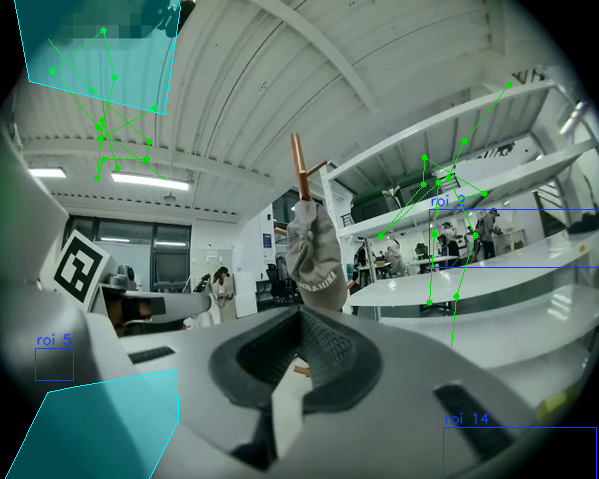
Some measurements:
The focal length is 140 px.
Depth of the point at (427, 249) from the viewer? The point at (427, 249) sits about 4.07 m away.
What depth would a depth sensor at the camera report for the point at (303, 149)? That's 1.85 m.
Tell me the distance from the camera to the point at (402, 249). The camera is 4.71 m from the point at (402, 249).
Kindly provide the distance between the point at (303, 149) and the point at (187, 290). Roughly 3.68 m.
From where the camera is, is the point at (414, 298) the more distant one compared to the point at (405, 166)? No.
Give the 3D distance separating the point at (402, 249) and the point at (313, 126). Close to 5.27 m.
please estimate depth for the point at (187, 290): Maybe 2.61 m.
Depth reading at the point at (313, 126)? Roughly 1.48 m.
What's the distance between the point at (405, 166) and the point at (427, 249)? Close to 5.00 m.
